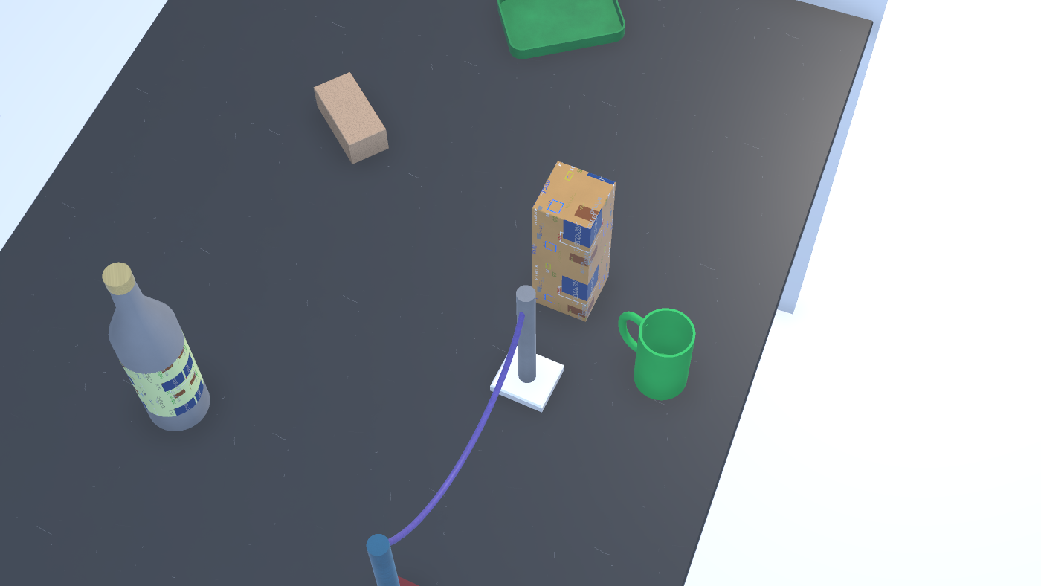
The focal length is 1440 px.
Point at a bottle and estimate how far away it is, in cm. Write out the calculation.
Location: (155, 354)
Opposite edges: (120, 361), (181, 330)
Size in pixels = √((181 − 120)² + (361 − 330)²) = 68 px
Actual size ≈ 7.4 cm
Distance from the camera = focal length × actual size ÷ size in pixels = 1440 × 7.4 ÷ 68 = 156.7 cm
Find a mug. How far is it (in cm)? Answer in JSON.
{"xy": [663, 340], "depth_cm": 175.7}
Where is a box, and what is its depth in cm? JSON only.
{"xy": [572, 239], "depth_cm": 166.9}
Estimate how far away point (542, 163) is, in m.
1.941
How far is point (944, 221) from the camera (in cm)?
288.0
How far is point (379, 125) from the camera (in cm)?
192.2
